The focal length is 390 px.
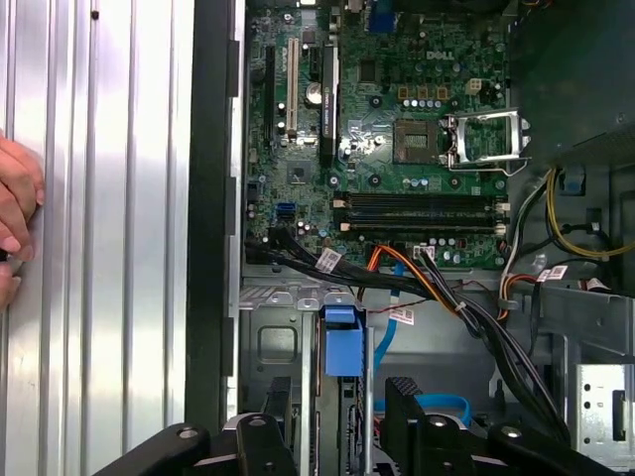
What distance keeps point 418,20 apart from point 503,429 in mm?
376

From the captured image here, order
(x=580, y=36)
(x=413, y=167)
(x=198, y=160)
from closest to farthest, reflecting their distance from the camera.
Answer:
(x=198, y=160), (x=580, y=36), (x=413, y=167)

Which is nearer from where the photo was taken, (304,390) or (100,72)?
(304,390)

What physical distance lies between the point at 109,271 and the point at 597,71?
43.7 centimetres

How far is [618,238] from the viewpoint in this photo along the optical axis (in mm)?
372

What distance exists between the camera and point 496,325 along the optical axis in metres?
0.306

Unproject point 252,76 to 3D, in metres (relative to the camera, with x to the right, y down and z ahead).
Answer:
(-0.059, -0.157, 0.368)

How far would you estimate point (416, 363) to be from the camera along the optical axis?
38.7cm

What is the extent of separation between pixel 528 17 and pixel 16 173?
0.490 meters

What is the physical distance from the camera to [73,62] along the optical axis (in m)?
0.390

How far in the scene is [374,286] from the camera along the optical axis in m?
0.315

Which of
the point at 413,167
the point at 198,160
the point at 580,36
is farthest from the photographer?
the point at 413,167

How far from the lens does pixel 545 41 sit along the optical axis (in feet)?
1.076

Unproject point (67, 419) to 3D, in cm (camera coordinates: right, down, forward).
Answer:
(-24.1, 17.2, 37.8)

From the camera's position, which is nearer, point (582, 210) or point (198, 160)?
point (198, 160)

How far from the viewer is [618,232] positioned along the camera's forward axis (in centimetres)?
37.3

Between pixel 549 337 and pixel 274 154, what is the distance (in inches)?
12.49

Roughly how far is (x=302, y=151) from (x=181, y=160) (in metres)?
0.122

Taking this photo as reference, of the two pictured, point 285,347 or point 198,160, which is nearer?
point 198,160

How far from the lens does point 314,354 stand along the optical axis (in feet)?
0.757

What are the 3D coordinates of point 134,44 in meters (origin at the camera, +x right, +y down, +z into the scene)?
(-0.182, -0.201, 0.391)

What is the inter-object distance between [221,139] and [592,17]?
0.890 ft

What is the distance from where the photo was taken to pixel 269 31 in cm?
37.4
